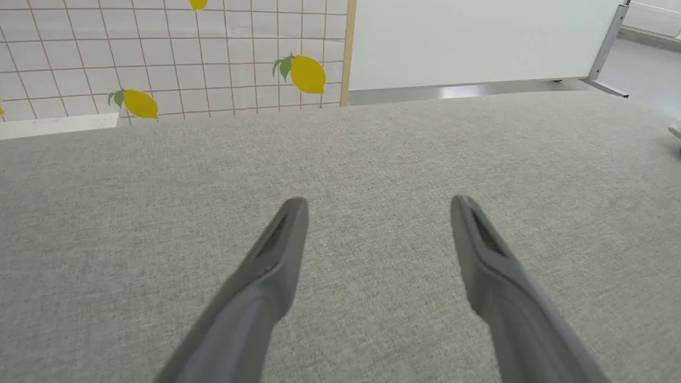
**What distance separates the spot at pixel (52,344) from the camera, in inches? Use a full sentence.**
Relative to the camera, the spot at pixel (52,344) sits at a depth of 5.5 inches.

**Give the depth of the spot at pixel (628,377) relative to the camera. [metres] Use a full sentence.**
The z-distance from the camera to the spot at pixel (628,377) is 0.142 metres.

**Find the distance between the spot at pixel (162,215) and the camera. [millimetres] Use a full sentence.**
The spot at pixel (162,215) lies at roughly 198 millimetres from the camera.

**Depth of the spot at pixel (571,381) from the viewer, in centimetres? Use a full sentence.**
The camera is separated from the spot at pixel (571,381) by 5.7 centimetres.

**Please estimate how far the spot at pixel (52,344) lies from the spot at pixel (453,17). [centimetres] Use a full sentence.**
Measured in 3D, the distance from the spot at pixel (52,344) to the spot at pixel (453,17) is 113.4 centimetres.

